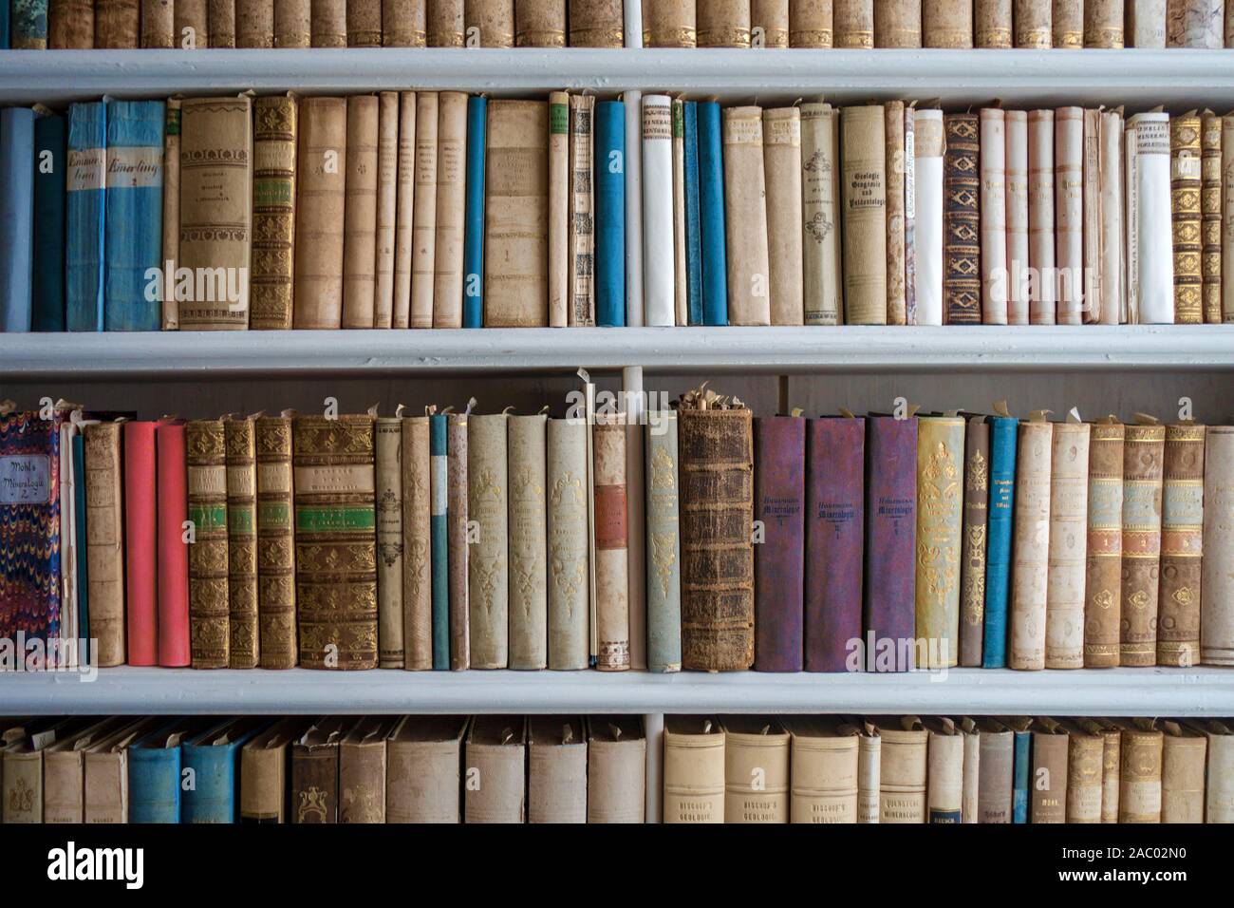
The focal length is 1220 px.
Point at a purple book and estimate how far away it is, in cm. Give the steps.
Pixel: (778, 542)
Opposite edges: (776, 671), (778, 416)
Apparent span = √((778 - 776)² + (671 - 416)²) = 255 px
Physical span ≈ 19.1 cm
Distance from the camera = focal length × physical span / apparent span = 1220 × 19.1 / 255 = 91.4 cm
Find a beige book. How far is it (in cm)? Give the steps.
Pixel: (1032, 545)
Opposite edges: (1027, 669), (1037, 414)
Apparent span = √((1037 - 1027)² + (669 - 414)²) = 255 px
Physical span ≈ 19.2 cm
Distance from the camera = focal length × physical span / apparent span = 1220 × 19.2 / 255 = 91.9 cm
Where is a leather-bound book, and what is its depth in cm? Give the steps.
Pixel: (717, 535)
Opposite edges: (715, 406), (717, 669)
Apparent span = √((717 - 715)² + (669 - 406)²) = 263 px
Physical span ≈ 19.5 cm
Distance from the camera = focal length × physical span / apparent span = 1220 × 19.5 / 263 = 90.5 cm
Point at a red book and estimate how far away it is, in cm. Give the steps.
Pixel: (173, 547)
Opposite edges: (171, 422), (173, 666)
Apparent span = √((173 - 171)² + (666 - 422)²) = 244 px
Physical span ≈ 18.3 cm
Distance from the camera = focal length × physical span / apparent span = 1220 × 18.3 / 244 = 91.5 cm
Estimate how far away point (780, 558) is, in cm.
91.4
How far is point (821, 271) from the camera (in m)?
0.916
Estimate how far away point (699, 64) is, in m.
0.895
